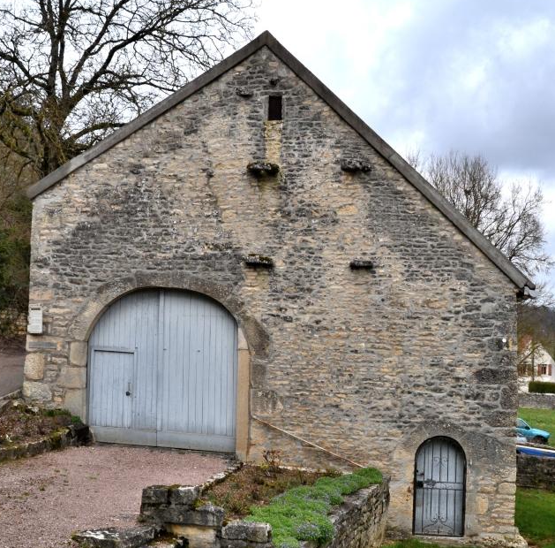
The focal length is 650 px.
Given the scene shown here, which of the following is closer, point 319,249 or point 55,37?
point 319,249

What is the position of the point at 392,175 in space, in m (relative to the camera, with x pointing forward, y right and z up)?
(10.05, 1.78, 1.52)

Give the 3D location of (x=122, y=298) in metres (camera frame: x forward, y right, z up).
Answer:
(10.81, -2.61, -0.41)

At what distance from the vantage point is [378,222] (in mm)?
10063

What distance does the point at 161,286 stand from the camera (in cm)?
1055

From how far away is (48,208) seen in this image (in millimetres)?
10808

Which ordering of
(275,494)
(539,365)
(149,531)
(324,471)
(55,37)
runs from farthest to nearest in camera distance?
(539,365)
(55,37)
(324,471)
(275,494)
(149,531)

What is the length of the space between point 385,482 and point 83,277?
5.81 meters

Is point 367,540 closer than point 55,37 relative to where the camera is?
Yes

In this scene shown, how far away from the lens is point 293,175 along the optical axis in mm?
10329

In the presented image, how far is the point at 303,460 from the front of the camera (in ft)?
32.7

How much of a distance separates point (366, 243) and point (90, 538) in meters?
6.12

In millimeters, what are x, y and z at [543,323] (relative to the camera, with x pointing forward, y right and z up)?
(36628, 14961, -2809)

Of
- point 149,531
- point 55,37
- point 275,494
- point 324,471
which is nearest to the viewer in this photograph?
point 149,531

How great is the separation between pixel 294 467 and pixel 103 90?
35.6 feet

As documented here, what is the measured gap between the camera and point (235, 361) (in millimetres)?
10465

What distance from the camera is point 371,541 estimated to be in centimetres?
875

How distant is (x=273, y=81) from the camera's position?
10373 millimetres

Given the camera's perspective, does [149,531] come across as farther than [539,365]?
No

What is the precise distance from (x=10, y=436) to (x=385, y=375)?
5593 millimetres

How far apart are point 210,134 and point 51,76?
7.45m

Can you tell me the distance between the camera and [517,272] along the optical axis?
9659mm

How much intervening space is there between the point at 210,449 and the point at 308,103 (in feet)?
18.9
